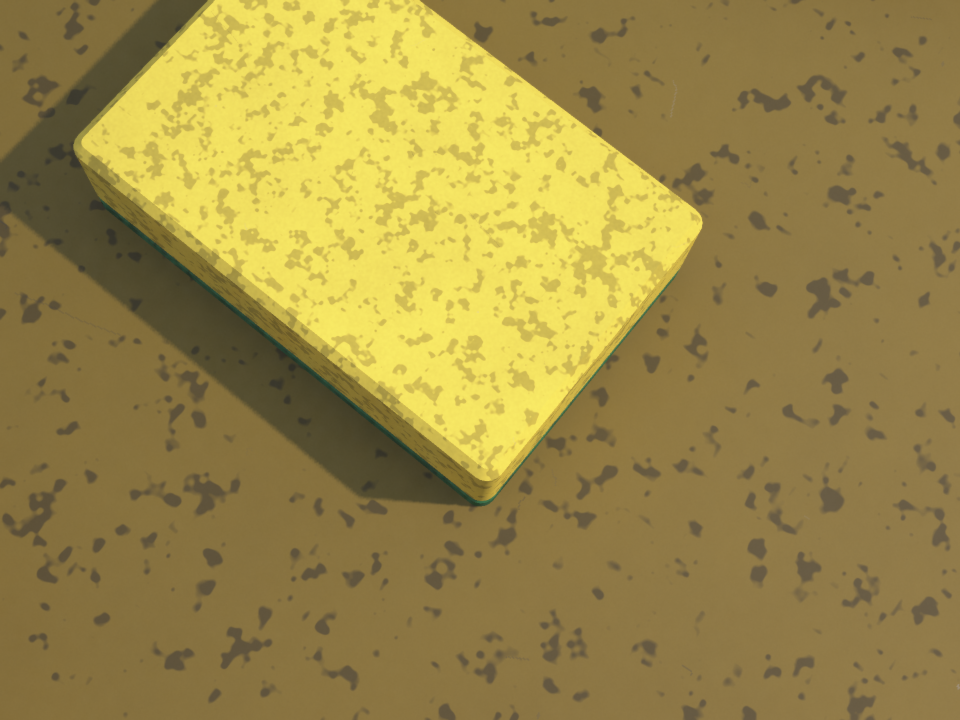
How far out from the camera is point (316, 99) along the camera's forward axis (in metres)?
0.320

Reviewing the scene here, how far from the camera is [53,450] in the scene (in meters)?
0.332

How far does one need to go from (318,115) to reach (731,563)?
129 mm

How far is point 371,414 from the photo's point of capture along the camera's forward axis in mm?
326

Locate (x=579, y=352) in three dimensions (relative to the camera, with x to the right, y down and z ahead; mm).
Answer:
(20, -1, 308)

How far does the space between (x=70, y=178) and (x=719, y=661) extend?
0.178 meters

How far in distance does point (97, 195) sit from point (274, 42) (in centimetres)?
5.8

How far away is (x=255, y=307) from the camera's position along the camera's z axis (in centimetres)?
31.7

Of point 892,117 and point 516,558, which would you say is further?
point 892,117

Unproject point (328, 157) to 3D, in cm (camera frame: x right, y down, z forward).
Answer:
(-3.1, -4.1, 31.7)

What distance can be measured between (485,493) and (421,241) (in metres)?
0.053

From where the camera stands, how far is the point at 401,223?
0.314 m

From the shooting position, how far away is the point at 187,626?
324 mm

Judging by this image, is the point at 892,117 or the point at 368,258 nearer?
the point at 368,258

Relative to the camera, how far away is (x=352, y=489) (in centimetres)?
33.3

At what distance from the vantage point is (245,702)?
1.051 feet
